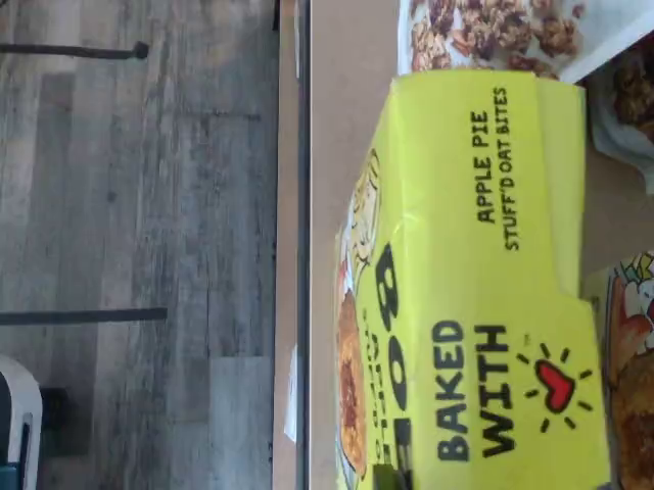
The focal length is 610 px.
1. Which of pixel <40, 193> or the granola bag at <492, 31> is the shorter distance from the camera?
The granola bag at <492, 31> is nearer the lens.
